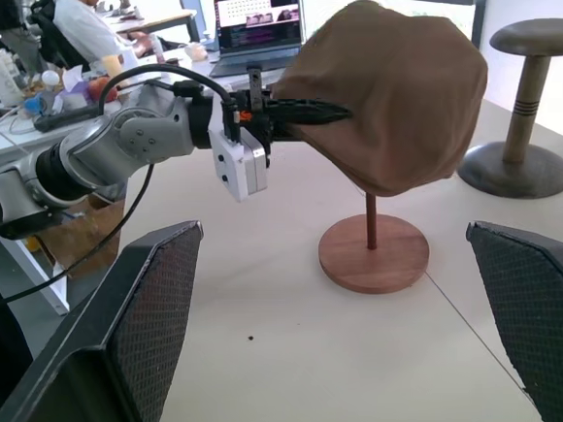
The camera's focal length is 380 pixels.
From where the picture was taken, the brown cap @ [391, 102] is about 34 centimeters away.
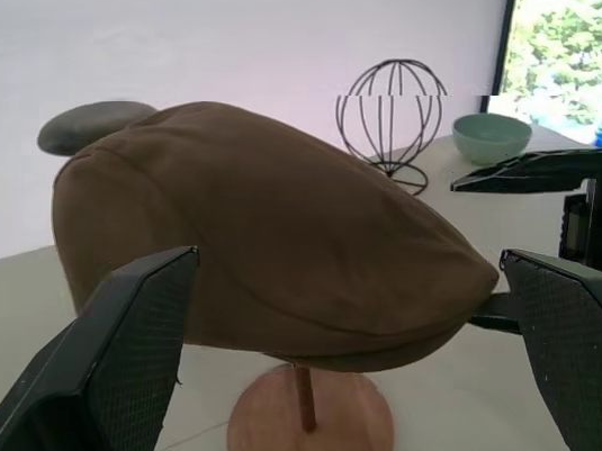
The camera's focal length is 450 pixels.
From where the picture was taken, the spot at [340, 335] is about 17 centimeters away.
